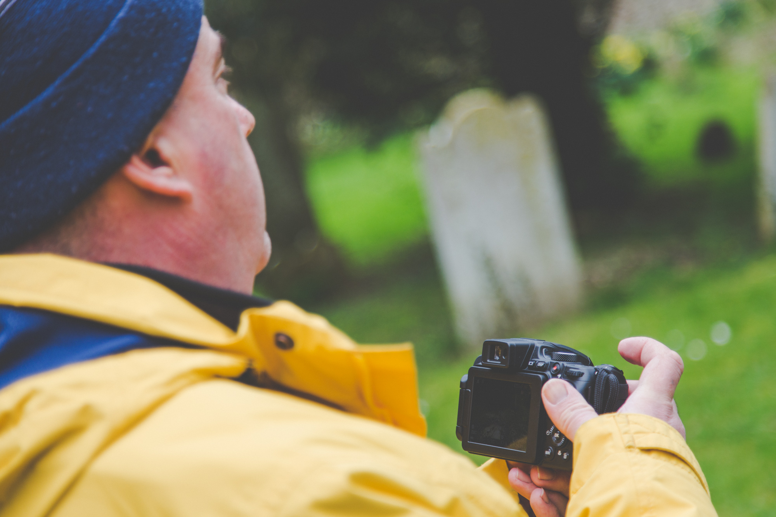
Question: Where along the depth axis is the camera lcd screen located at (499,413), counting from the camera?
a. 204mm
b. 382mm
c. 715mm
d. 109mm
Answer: c. 715mm

